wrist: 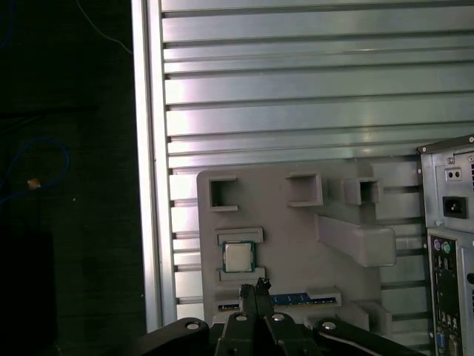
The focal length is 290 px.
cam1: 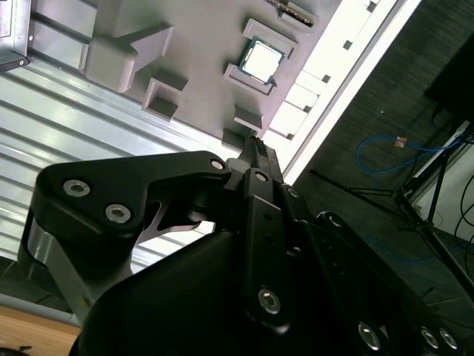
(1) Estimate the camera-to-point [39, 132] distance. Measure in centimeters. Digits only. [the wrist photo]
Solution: 122
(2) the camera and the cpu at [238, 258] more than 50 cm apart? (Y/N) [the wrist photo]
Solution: N
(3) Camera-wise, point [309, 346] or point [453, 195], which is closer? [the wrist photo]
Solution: point [309, 346]
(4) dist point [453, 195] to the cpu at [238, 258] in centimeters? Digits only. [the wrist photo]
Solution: 26
